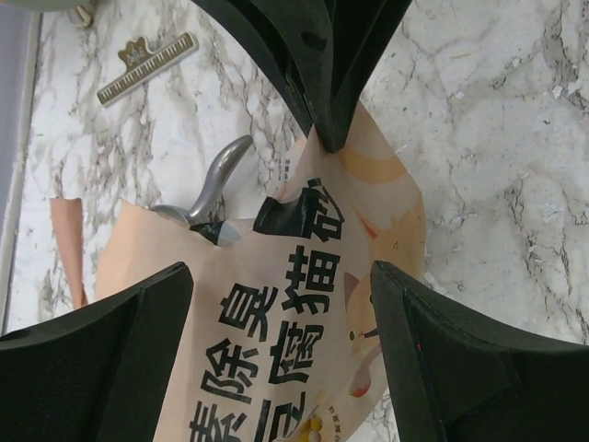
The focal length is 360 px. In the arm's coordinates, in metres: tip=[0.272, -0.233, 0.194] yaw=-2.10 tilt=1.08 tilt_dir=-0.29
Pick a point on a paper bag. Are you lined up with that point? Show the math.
Paper bag: pixel (279, 359)
Going straight down, the gripper lands at: (280, 270)
Offset right in the image: about 0.000 m
Offset up in the image: about -0.036 m
Image right, in the arm's axes = (cos(yaw), sin(yaw)) = (cos(-2.10), sin(-2.10)) = (-0.505, -0.863)
Image up, in the arm's axes = (-sin(yaw), cos(yaw)) = (0.863, -0.505)
Move = offset right * image right + offset up * image up = 0.000 * (-0.505, -0.863) + (-0.036) * (0.863, -0.505) = (-0.031, 0.018) m
New position = tip + move = (0.272, -0.233) + (-0.031, 0.018) = (0.241, -0.215) m
Length of the move = sqrt((-0.031)^2 + 0.018^2) = 0.036 m
Lined up (within 0.02 m)? 0.036 >= 0.02, so no
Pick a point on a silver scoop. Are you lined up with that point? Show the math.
Silver scoop: pixel (224, 165)
Going straight down, the gripper lands at: (280, 270)
Offset right in the image: about -0.114 m
Offset up in the image: about 0.096 m
Image right, in the arm's axes = (cos(yaw), sin(yaw)) = (cos(-2.10), sin(-2.10)) = (-0.505, -0.863)
Image up, in the arm's axes = (-sin(yaw), cos(yaw)) = (0.863, -0.505)
Move = offset right * image right + offset up * image up = -0.114 * (-0.505, -0.863) + 0.096 * (0.863, -0.505) = (0.140, 0.050) m
New position = tip + move = (0.272, -0.233) + (0.140, 0.050) = (0.412, -0.183) m
Length of the move = sqrt(0.140^2 + 0.050^2) = 0.149 m
Lined up (within 0.02 m)? 0.149 >= 0.02, so no
